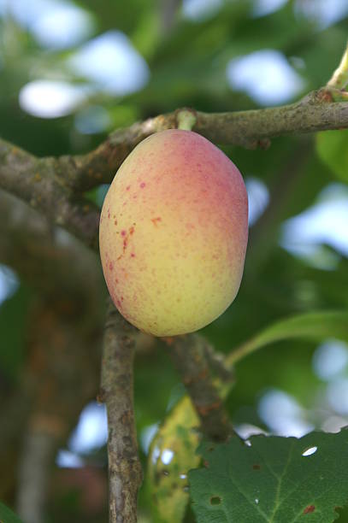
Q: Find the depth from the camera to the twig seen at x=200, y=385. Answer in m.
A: The twig seen at x=200, y=385 sits about 0.293 m away.
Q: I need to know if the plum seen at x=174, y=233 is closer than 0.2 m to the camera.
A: nope
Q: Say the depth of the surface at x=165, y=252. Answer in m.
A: 0.241 m, roughly.
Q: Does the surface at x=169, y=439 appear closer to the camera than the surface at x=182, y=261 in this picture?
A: nope
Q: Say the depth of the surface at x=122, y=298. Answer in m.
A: Approximately 0.249 m.
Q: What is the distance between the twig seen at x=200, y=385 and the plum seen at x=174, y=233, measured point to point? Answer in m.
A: Approximately 0.066 m.
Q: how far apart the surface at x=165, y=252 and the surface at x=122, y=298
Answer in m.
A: Around 0.016 m, point to point.
